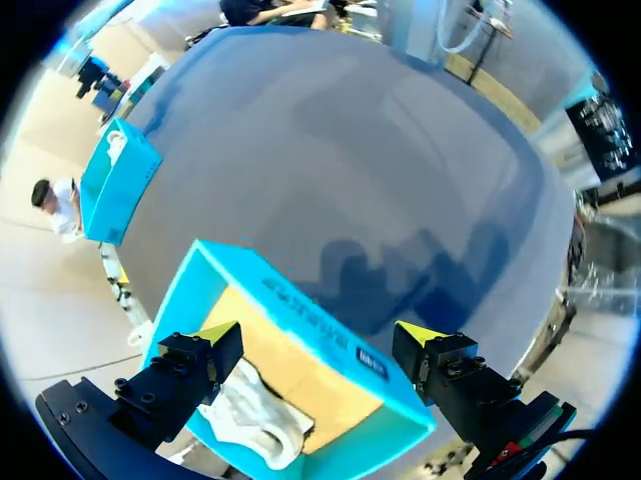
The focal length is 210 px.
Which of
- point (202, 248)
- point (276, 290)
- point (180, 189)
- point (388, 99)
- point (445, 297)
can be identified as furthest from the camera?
point (180, 189)

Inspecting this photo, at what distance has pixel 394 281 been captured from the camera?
313mm

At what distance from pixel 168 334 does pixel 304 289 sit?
0.794 feet

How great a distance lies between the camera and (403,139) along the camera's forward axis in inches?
13.20

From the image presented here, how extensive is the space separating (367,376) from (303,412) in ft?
0.719

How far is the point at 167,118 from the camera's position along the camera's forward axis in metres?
0.468

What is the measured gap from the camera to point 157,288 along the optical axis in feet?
1.287

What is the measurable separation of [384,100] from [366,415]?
618 millimetres

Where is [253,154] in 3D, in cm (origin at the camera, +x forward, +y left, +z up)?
(38.1, 12.9, 17.9)

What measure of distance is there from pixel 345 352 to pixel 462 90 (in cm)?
60.8

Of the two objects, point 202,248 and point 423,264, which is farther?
point 423,264

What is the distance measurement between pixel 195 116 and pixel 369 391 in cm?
69.2

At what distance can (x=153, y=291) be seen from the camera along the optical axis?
394 mm

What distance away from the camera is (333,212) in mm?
341

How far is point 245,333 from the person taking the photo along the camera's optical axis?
0.339 m

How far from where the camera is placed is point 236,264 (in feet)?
0.805

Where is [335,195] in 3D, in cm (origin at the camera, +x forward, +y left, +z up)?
(34.4, -2.7, 8.1)

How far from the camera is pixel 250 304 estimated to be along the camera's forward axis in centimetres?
34.3

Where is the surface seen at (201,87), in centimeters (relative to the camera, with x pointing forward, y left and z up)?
(45.8, 37.4, 50.3)

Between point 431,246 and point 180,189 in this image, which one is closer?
point 431,246

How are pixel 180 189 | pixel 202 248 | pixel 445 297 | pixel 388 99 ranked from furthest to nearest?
1. pixel 180 189
2. pixel 388 99
3. pixel 445 297
4. pixel 202 248

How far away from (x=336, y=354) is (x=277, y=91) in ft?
1.729

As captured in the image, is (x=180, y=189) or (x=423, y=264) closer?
(x=423, y=264)
